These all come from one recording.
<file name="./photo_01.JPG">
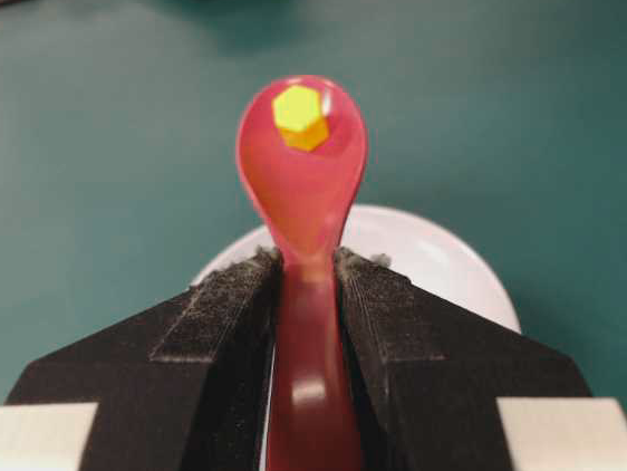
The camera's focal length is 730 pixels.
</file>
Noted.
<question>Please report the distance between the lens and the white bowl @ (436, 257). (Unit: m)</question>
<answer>The range from the camera to the white bowl @ (436, 257) is 0.326 m.</answer>
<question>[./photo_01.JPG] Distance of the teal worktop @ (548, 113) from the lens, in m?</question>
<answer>The teal worktop @ (548, 113) is at a depth of 0.443 m.</answer>
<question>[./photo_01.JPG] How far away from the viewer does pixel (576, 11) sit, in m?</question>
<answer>The depth of pixel (576, 11) is 0.491 m.</answer>
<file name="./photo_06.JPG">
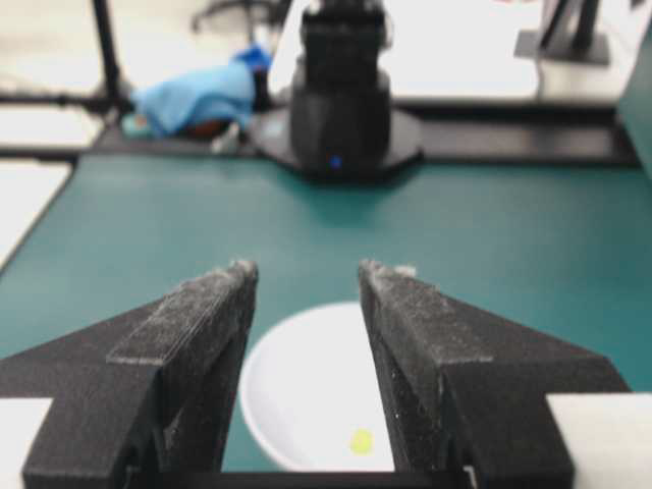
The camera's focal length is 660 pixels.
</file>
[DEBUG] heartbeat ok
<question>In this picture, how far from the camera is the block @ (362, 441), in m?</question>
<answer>From the lens, the block @ (362, 441) is about 0.429 m away.</answer>
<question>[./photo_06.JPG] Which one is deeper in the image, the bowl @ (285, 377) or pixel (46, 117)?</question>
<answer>Of pixel (46, 117) and the bowl @ (285, 377), the one with the larger depth is pixel (46, 117).</answer>
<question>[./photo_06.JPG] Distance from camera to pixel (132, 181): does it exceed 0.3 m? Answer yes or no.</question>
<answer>yes</answer>
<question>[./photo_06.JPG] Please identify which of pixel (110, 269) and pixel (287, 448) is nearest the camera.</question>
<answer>Comparing pixel (110, 269) with pixel (287, 448), the nearer to the camera is pixel (287, 448).</answer>
